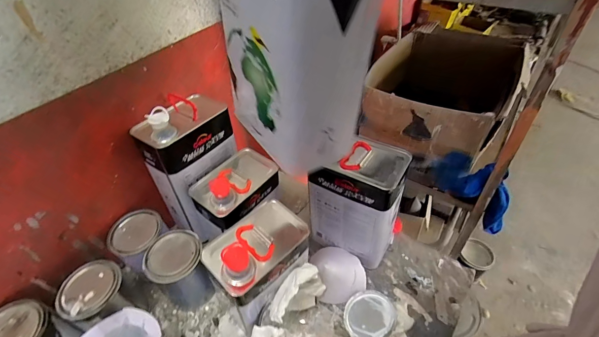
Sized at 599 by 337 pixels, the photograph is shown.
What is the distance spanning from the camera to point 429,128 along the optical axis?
84.0cm

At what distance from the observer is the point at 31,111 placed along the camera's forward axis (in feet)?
1.476

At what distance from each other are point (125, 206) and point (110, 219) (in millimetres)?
37

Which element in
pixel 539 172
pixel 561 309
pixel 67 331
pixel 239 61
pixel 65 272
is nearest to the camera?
pixel 239 61

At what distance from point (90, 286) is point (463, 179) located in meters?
0.918

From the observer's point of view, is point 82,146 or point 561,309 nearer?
point 82,146

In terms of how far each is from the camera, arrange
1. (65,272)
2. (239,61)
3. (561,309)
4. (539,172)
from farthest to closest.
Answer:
1. (539,172)
2. (561,309)
3. (65,272)
4. (239,61)

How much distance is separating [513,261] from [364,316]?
4.136 feet

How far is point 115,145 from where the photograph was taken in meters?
0.571

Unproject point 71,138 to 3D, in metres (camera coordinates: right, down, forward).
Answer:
(-0.385, -0.051, 0.509)

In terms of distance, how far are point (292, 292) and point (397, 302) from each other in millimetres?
244

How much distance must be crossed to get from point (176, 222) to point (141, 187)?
14.5 centimetres

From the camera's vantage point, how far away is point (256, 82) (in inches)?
13.26

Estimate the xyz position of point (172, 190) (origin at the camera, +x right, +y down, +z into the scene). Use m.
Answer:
(-0.255, 0.044, 0.610)

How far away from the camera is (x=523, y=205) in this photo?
1539 millimetres

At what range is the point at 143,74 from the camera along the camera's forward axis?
22.29 inches

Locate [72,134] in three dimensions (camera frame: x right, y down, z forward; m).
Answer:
(-0.383, -0.058, 0.508)

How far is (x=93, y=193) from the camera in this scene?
0.574 meters

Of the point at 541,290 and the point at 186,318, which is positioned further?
the point at 541,290

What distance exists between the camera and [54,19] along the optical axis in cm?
43.2

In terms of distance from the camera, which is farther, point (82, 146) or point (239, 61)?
point (82, 146)

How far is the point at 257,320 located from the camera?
0.528 m

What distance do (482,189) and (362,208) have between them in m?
0.489
